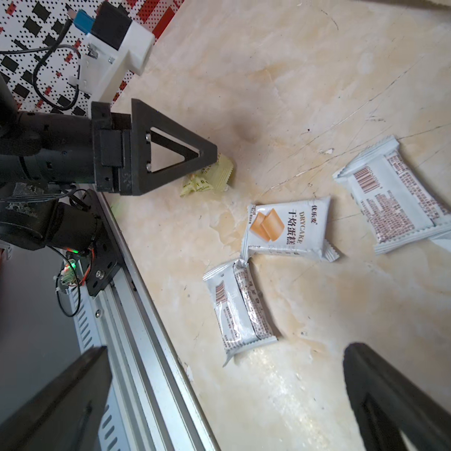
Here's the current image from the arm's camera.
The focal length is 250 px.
What is the forward (approach-axis) distance from the jaw tips to the yellow packet at (207,179)?

220 mm

Tell me the sideways offset of the yellow packet at (207,179) relative to the end effector.

Left 21 mm

